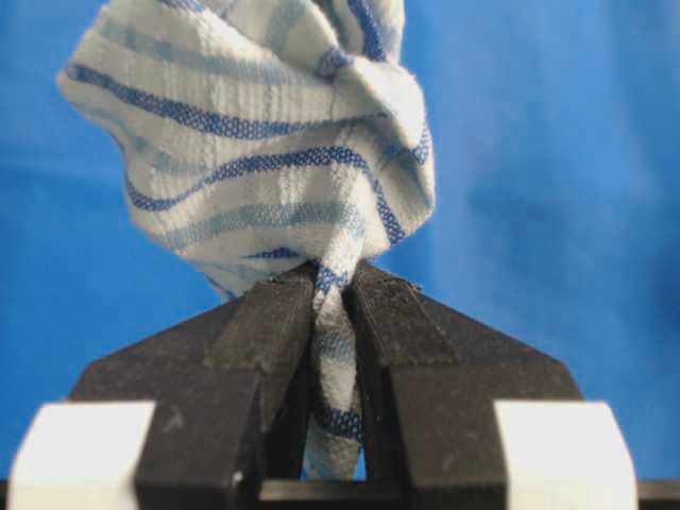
Input: How far off is the spot at pixel (374, 309) from whoever took this picture?
[A] 5.4 cm
[B] 11.9 cm
[C] 2.5 cm
[D] 26.1 cm
Output: B
Input: What is the distance between the camera and the spot at pixel (664, 383)?
[A] 20.9 cm
[B] 44.6 cm
Output: B
Input: Range to the spot at pixel (53, 115)?
[A] 97.4 cm
[B] 46.2 cm
Output: B
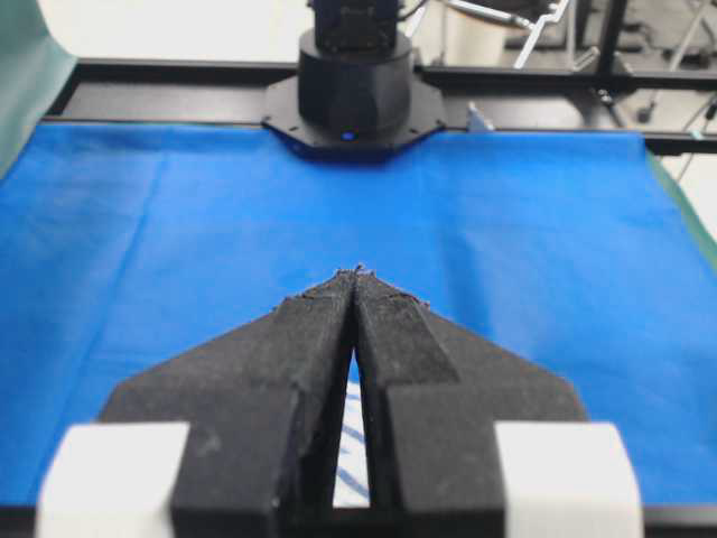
Input: How far off is the spot at pixel (275, 232) from whoever took this picture?
[A] 32.4 cm
[B] 69.8 cm
Output: B
Input: What is the distance between the camera and the spot at pixel (30, 213)?
[A] 287.8 cm
[B] 72.0 cm
[C] 143.9 cm
[D] 575.2 cm
Output: B
Input: Range to the spot at pixel (606, 284)?
[A] 63.7 cm
[B] 139.7 cm
Output: A
